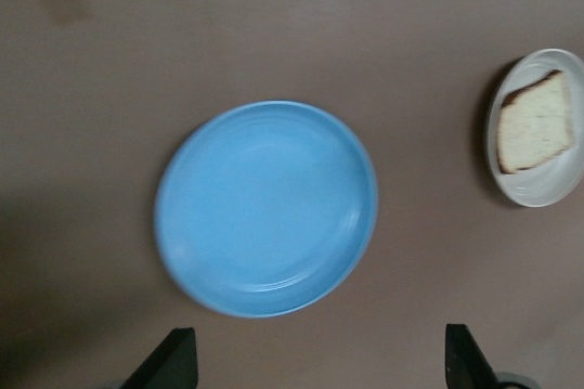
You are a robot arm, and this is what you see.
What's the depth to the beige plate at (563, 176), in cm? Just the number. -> 56.9
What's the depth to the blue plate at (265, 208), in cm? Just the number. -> 39.0
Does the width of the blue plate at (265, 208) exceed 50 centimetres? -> No.
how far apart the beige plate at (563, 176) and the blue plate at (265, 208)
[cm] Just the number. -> 41.1
